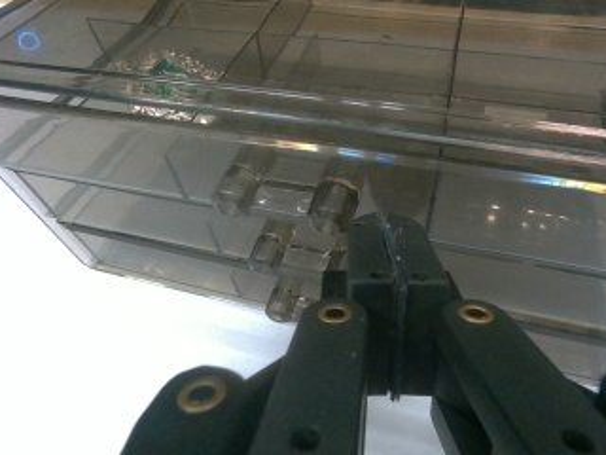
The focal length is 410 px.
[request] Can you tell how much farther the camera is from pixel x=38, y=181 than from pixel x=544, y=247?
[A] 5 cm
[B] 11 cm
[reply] A
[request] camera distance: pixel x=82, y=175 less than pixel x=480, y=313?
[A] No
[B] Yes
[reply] A
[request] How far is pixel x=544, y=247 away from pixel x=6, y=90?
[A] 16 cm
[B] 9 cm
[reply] A
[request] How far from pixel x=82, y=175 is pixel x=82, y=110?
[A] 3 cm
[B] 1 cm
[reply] A
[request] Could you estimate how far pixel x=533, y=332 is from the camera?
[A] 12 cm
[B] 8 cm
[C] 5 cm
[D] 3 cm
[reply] A
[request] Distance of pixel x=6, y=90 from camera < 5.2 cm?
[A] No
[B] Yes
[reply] A
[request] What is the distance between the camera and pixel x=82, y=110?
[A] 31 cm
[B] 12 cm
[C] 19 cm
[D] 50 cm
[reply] B
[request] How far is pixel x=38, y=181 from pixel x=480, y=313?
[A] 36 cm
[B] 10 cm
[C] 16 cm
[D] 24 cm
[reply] C
